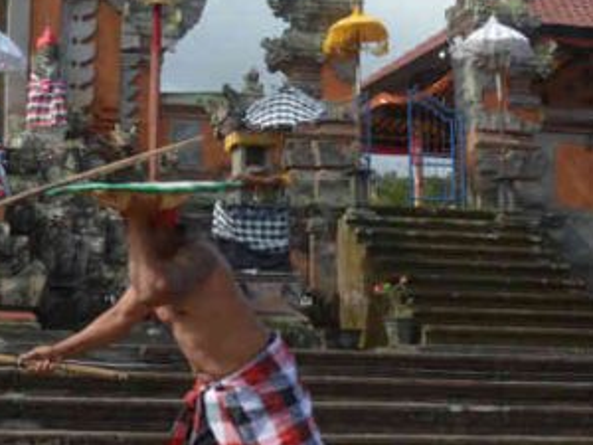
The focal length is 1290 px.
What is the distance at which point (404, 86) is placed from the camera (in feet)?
83.1

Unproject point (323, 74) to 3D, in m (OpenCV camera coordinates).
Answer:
(0.38, -2.15, 18.92)

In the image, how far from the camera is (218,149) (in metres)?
19.1

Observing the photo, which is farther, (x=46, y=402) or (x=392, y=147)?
(x=392, y=147)

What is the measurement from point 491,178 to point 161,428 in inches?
381

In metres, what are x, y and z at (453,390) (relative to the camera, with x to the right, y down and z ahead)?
(1.26, 1.36, 11.05)

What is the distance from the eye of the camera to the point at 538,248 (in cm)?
1721

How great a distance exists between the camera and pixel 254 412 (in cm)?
512

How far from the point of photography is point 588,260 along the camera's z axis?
61.3 ft

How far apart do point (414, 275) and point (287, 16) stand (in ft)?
17.8

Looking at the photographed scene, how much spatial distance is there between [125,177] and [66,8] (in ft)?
19.7

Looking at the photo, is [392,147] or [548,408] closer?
[548,408]

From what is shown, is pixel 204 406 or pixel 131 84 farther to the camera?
pixel 131 84

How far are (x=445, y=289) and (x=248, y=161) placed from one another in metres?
2.97

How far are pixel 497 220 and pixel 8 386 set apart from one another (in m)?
9.31

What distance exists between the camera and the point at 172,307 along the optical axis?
517 centimetres

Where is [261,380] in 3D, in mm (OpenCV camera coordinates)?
(-141, 614, 5155)

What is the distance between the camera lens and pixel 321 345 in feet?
43.8

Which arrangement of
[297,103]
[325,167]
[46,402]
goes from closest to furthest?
[46,402], [297,103], [325,167]

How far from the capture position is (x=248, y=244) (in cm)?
1399

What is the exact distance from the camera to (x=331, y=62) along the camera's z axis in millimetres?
18857

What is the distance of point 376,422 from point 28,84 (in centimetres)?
1017

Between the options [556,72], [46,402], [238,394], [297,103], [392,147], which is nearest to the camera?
[238,394]
